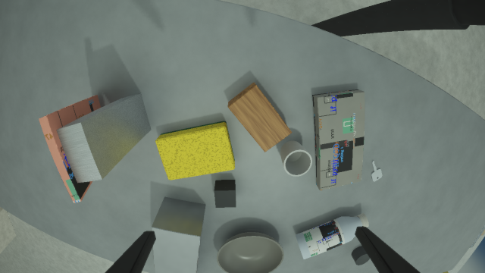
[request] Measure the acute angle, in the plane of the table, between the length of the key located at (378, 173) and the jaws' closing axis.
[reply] 61°
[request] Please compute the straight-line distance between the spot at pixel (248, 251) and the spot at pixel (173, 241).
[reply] 7.1 in
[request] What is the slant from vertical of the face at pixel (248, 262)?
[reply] 54°
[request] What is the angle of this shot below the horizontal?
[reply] 70°
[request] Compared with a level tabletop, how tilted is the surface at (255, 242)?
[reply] 0°
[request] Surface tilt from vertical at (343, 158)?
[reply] 90°
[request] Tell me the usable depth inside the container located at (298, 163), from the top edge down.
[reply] 1.6 in
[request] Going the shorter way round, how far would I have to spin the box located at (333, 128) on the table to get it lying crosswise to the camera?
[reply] 81°
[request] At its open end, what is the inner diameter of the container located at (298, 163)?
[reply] 1.5 in
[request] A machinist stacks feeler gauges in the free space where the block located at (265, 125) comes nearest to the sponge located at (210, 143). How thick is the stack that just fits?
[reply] 0.8 in
